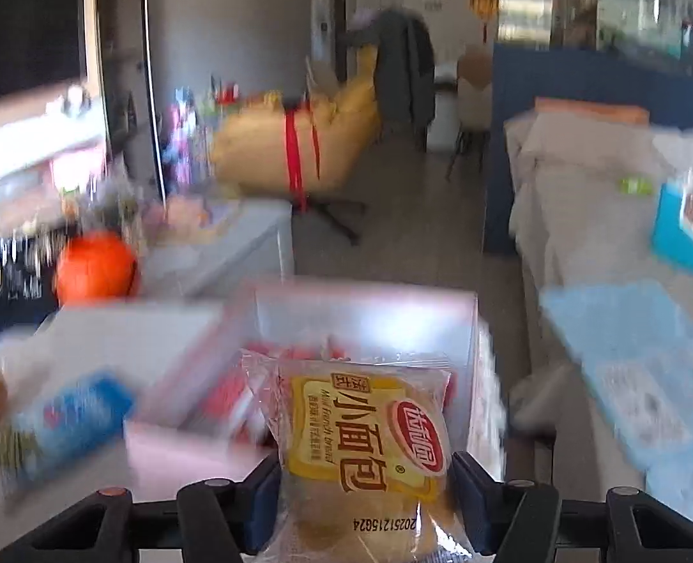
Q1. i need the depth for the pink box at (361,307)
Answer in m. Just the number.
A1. 0.40

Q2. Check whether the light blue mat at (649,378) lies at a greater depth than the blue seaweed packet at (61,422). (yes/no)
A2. Yes

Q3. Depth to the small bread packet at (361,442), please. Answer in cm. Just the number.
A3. 12

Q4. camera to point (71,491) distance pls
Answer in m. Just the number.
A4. 0.28

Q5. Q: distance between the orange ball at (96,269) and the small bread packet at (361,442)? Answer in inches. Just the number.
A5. 28

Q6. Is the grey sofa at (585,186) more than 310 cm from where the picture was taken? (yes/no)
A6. No

